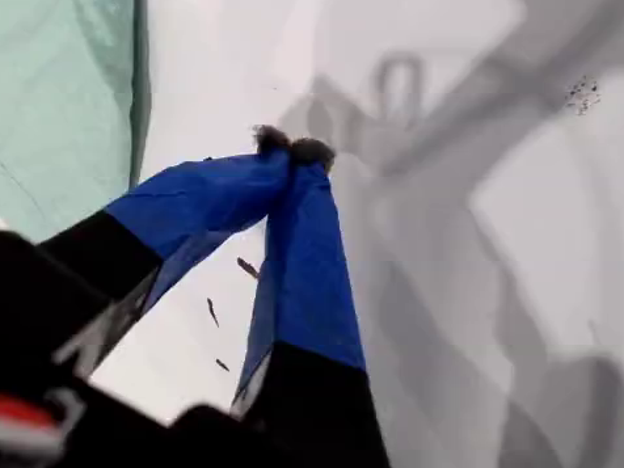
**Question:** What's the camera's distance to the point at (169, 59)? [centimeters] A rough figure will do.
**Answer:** It's about 24 cm away.

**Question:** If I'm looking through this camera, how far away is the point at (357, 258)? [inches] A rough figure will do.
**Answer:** Roughly 8 in.

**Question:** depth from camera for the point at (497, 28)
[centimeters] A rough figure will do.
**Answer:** About 16 cm.

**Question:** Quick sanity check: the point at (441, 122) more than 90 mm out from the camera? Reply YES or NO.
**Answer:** YES

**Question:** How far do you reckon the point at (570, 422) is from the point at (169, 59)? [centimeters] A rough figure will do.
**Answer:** Roughly 18 cm.

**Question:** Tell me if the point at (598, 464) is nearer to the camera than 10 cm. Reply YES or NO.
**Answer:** NO

